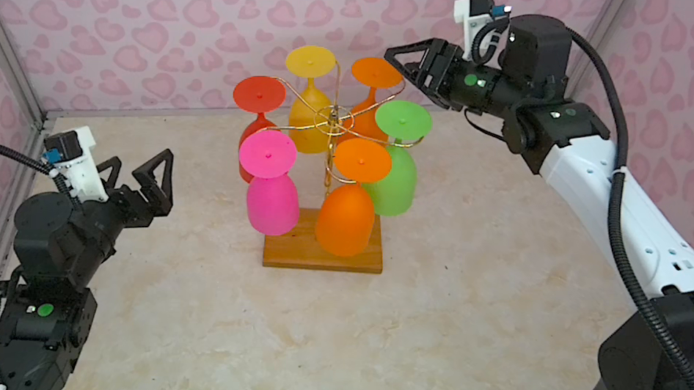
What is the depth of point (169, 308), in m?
0.939
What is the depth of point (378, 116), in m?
0.745
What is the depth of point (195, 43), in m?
1.126
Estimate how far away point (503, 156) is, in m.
1.146
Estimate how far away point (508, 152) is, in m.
1.154
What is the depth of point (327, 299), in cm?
94.9
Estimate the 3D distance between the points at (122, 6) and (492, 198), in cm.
81.5
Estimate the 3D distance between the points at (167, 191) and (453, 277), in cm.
56.5
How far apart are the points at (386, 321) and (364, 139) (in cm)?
34.9
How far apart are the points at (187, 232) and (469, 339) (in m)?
0.526
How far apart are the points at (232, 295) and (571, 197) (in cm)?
57.3
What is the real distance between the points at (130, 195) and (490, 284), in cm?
66.0
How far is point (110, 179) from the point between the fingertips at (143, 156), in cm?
5.8
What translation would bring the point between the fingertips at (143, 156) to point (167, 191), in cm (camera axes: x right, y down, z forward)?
4.3, 4.4, -5.5
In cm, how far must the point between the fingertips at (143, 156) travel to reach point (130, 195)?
10.6
